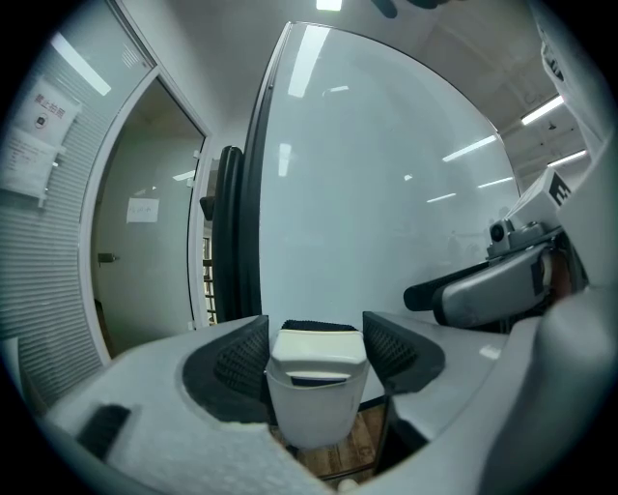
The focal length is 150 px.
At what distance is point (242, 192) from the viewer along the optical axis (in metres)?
0.12

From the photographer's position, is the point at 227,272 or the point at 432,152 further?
the point at 432,152

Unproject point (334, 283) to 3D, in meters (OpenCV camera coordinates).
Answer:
(0.023, 0.035, 0.135)

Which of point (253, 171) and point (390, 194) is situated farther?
point (390, 194)

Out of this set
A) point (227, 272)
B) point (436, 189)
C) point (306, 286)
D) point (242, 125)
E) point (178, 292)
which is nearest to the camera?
point (227, 272)

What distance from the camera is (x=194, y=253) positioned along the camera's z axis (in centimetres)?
115.3

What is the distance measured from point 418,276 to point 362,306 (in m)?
0.08

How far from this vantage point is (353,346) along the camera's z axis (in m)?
0.06

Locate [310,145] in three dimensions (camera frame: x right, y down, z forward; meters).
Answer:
(0.000, -0.107, 0.135)

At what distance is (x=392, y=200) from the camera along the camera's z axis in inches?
5.80

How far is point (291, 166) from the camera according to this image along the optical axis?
13.2cm

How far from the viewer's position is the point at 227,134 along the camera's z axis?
52.05 inches

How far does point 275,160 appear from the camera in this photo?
0.424 feet

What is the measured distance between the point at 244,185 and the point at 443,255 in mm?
251

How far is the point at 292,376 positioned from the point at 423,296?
0.428 feet

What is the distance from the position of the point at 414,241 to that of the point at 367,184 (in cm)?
8.6

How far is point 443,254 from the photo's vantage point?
0.514ft
